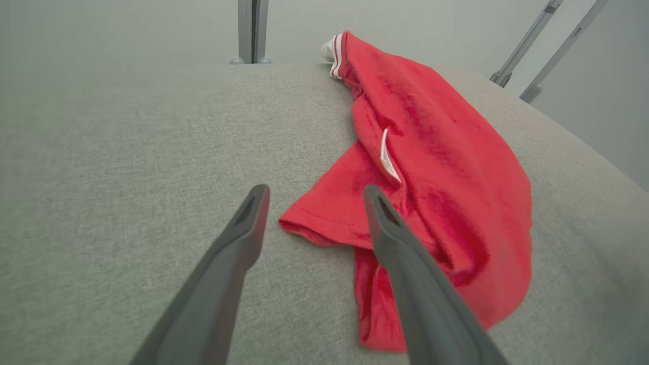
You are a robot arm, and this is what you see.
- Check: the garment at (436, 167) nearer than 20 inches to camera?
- Yep.
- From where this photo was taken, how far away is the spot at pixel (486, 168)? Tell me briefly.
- 8.2 inches or so.
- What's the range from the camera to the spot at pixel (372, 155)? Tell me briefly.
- Maybe 7.7 inches.
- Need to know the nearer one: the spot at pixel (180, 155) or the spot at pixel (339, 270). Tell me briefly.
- The spot at pixel (339, 270), it seems.
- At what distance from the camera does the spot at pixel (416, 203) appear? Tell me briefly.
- 6.4 inches, roughly.
